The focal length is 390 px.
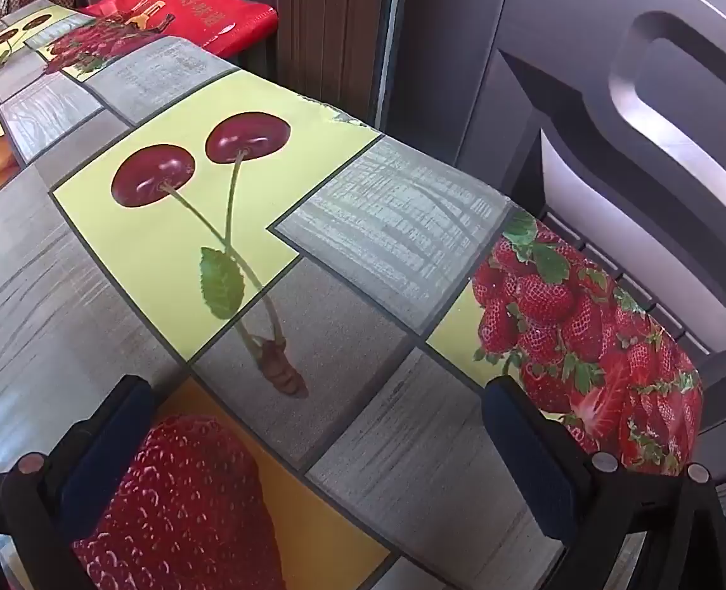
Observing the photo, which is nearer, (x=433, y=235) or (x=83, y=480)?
(x=83, y=480)

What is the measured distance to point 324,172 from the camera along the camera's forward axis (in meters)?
0.15

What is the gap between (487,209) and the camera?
0.15m

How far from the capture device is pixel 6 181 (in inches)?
5.41

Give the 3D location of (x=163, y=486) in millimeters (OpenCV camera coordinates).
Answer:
(-54, 56, 90)

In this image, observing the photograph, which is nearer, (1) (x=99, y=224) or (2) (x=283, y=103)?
(1) (x=99, y=224)

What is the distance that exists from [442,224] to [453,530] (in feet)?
0.34

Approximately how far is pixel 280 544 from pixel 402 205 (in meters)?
0.12

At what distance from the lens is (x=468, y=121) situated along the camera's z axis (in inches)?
15.58

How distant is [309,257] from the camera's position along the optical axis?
133 mm

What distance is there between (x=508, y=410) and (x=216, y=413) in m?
0.08

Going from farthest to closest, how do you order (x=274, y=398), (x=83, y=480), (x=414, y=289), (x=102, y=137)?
(x=102, y=137), (x=414, y=289), (x=274, y=398), (x=83, y=480)

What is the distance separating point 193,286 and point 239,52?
0.48m

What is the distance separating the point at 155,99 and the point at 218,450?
18.3 cm

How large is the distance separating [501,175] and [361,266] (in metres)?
0.36

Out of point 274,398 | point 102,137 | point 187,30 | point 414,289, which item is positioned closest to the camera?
point 274,398

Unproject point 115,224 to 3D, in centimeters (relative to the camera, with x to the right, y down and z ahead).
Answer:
(-9.9, -2.7, 13.3)

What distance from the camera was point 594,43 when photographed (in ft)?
0.80

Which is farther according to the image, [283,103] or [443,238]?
[283,103]

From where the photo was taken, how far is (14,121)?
0.16 metres

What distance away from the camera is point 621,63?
9.41 inches

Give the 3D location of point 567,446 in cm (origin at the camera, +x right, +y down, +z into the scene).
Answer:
(4.8, 3.5, 7.7)

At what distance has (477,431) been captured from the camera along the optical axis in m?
0.11
